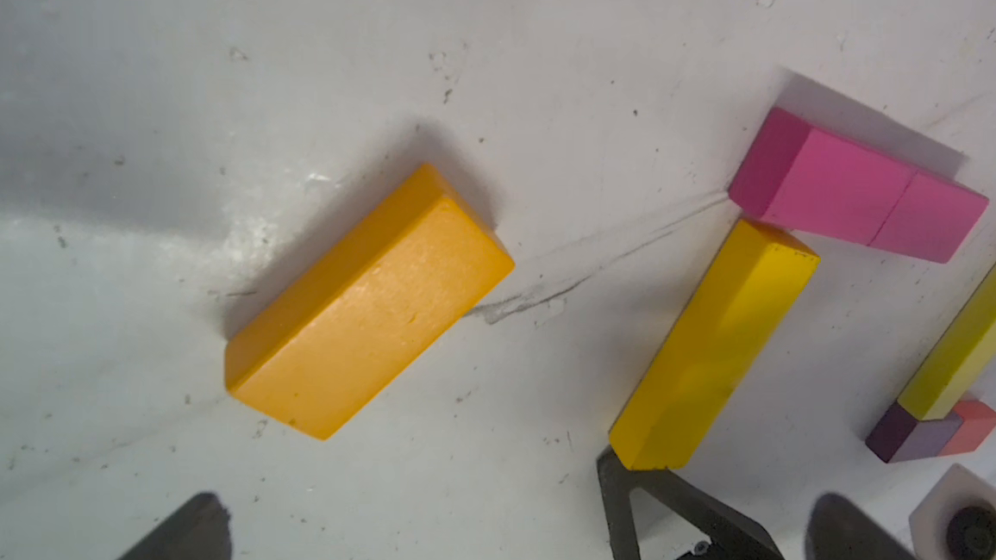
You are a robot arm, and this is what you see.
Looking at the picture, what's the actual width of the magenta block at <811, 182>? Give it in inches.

1.1 inches.

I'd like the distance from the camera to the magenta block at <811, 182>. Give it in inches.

6.5 inches.

